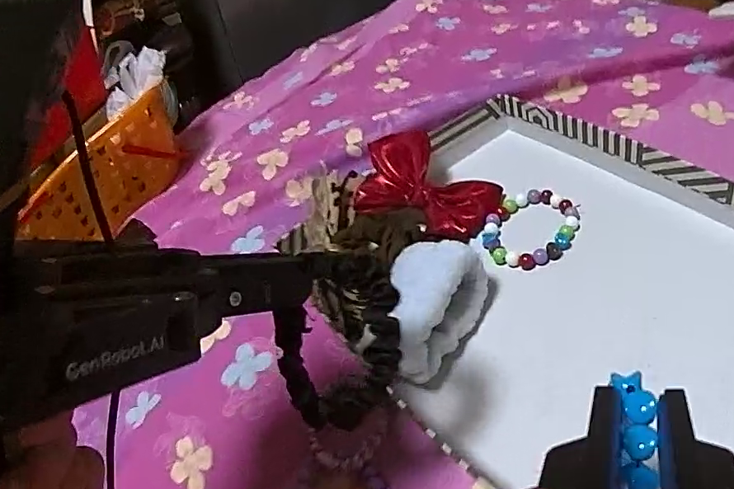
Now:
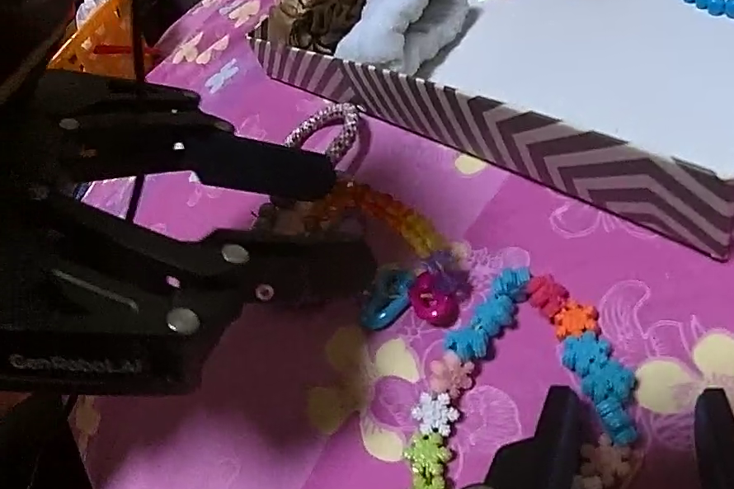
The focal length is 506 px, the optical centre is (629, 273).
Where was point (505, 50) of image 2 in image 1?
[519, 358]
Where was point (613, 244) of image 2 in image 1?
out of view
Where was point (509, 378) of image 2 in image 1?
out of view
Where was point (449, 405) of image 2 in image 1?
out of view
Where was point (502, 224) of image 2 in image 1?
out of view
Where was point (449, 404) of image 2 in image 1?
out of view
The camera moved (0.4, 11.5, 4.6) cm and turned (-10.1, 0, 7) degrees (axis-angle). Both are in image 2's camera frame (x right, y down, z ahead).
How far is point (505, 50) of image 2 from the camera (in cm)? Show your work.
Match in image 1: (519, 358)
Lens distortion: too large to triangulate
Depth by eye ≈ 22.7 cm
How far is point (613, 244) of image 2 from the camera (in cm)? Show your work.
Match in image 1: out of view, so can't triangulate
Depth by eye ≈ 16.1 cm
